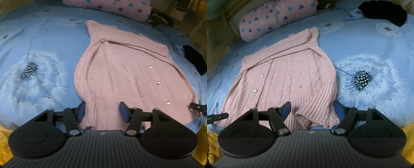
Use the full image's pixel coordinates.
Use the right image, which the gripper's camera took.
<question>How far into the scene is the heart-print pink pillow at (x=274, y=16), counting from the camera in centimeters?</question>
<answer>70.7</answer>
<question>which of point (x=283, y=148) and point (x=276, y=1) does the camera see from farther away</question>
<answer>point (x=276, y=1)</answer>
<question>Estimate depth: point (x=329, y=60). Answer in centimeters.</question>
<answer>22.0</answer>
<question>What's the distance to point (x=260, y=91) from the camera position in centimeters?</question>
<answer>24.1</answer>
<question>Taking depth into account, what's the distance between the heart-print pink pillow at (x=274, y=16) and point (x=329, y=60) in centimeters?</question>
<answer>85.3</answer>
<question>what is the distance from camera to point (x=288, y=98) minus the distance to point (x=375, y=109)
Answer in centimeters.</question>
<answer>11.7</answer>
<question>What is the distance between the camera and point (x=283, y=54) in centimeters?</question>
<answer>34.6</answer>
